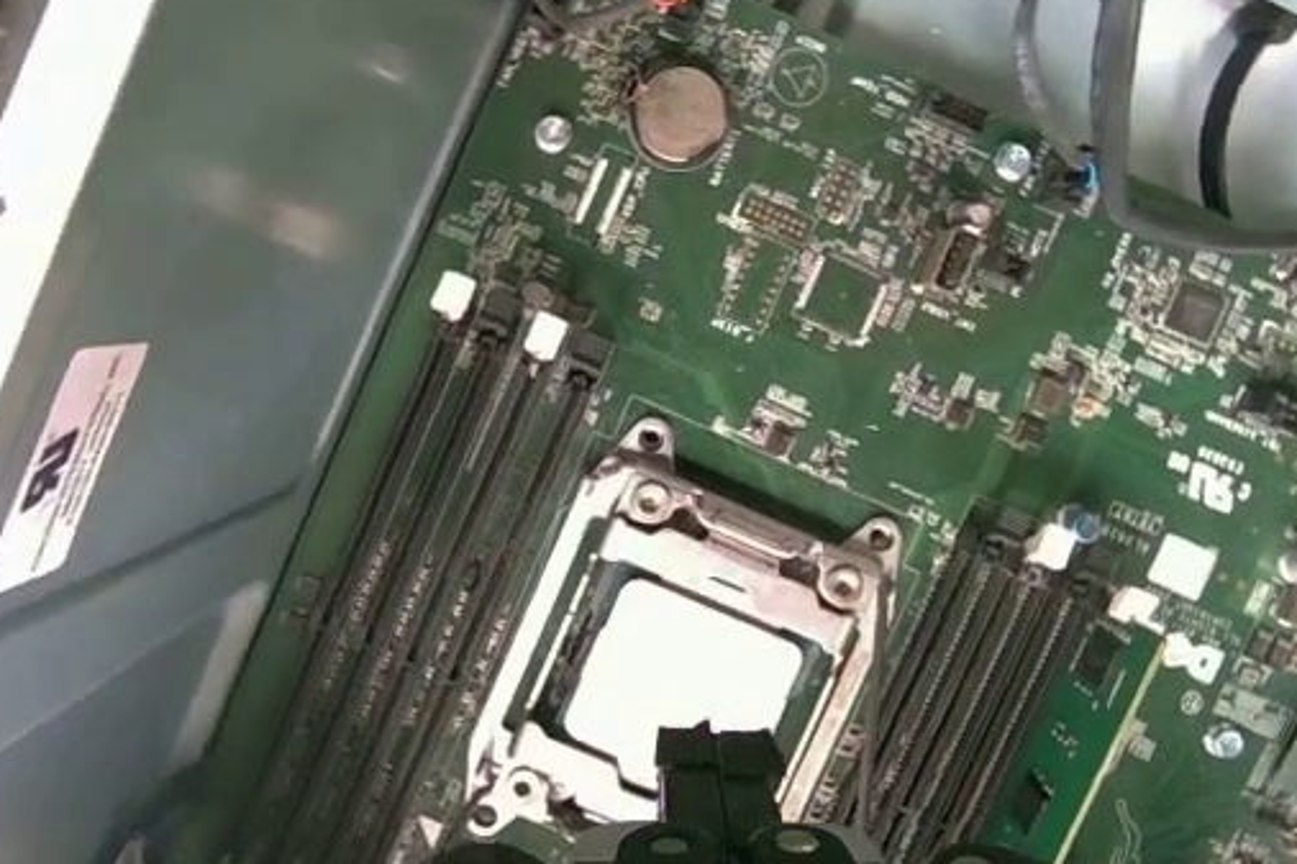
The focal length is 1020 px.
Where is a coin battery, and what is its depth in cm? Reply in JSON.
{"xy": [675, 114], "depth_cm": 21.9}
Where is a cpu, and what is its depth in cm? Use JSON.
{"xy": [672, 660], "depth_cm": 22.4}
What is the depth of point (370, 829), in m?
0.233
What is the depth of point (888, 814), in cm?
23.3
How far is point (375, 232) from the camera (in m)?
0.198
